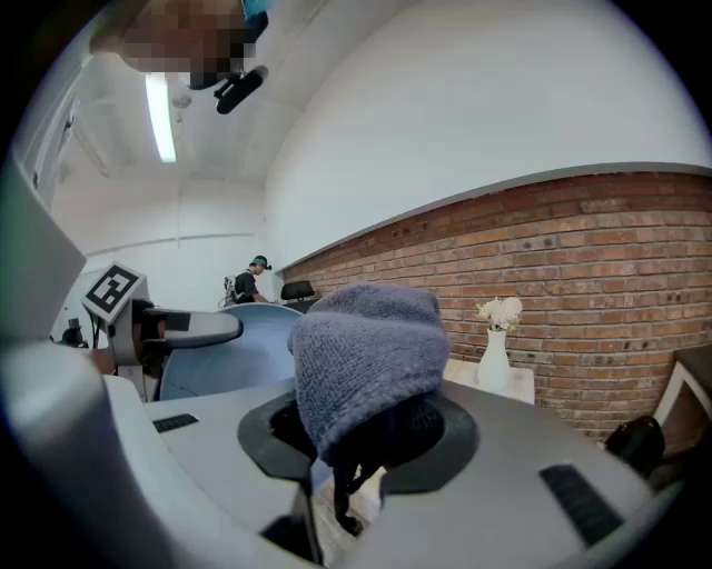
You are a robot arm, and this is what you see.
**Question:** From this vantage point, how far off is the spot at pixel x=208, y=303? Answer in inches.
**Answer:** 94.5 inches

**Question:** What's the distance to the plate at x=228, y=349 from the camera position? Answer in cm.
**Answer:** 16.6 centimetres

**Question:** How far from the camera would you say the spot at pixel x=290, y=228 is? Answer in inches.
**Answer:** 74.6 inches

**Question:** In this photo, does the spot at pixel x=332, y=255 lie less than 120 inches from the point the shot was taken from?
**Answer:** yes

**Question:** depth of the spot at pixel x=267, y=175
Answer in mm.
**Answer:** 2704 millimetres

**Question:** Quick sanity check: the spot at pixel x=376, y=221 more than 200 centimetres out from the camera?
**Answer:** no

